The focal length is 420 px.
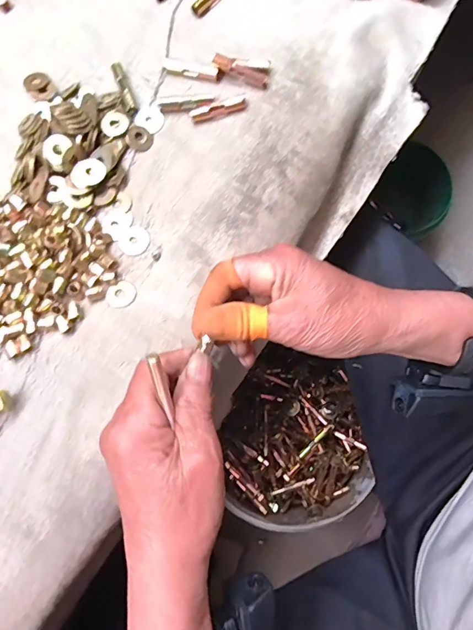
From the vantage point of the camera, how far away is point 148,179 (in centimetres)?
33.7

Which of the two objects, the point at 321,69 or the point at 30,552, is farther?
the point at 321,69

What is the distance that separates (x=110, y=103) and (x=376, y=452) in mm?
428

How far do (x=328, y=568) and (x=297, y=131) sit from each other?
0.445m

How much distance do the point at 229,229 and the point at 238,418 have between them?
314mm

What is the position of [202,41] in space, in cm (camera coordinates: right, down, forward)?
(-3.0, -23.6, 36.2)

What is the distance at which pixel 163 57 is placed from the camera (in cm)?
36.1

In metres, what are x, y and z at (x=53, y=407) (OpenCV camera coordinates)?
(-0.127, 0.064, 0.291)

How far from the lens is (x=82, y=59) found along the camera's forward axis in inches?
14.21

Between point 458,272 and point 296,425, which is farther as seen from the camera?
point 458,272

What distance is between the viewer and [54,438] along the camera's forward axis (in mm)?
286

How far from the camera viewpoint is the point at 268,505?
1.801 feet

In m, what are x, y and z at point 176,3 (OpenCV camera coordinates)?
(-0.053, -0.279, 0.375)

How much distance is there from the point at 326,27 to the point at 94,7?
0.204 meters

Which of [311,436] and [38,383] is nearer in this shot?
[38,383]

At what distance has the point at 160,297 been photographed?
31.3 centimetres

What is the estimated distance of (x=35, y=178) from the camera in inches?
12.70

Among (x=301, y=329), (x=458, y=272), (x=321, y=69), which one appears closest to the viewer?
(x=301, y=329)

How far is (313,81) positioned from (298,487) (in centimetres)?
47.8

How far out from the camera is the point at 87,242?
0.321 m

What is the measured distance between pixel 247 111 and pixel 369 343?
0.712ft

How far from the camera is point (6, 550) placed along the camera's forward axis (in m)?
0.269

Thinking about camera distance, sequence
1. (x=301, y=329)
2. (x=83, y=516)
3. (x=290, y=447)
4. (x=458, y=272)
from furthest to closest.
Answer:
(x=458, y=272) > (x=290, y=447) > (x=83, y=516) > (x=301, y=329)
